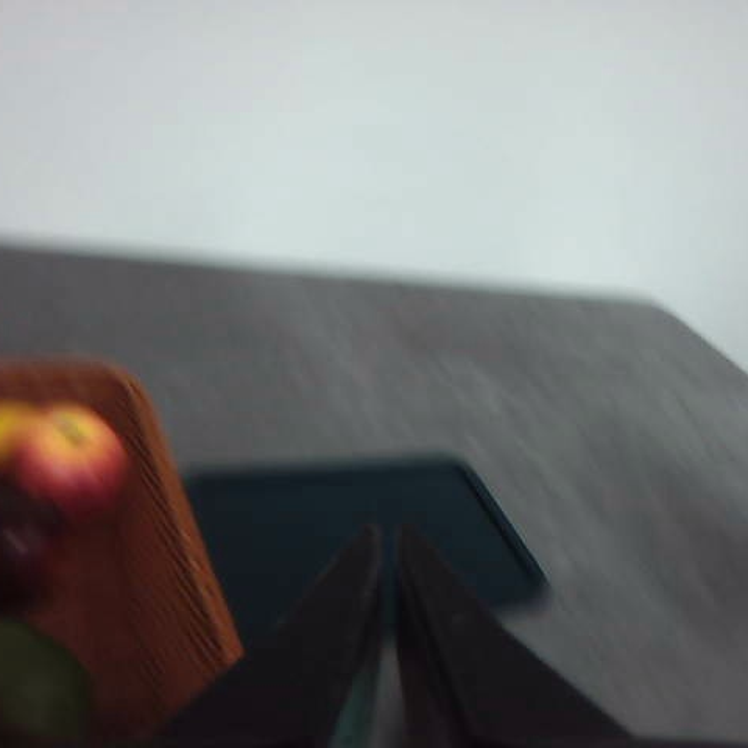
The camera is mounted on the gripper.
Input: How far left or right, up or down, and forward or back must the fingertips move to reach the basket near 169,575?
Output: Left: 123 mm / down: 173 mm / forward: 226 mm
Input: Could you tell me how far to the left or right the dark tray near 284,530 is from the fingers?
Output: Left: 77 mm
Input: Determine the axial distance between the fingertips and the dark tray near 284,530.
Output: 336 mm
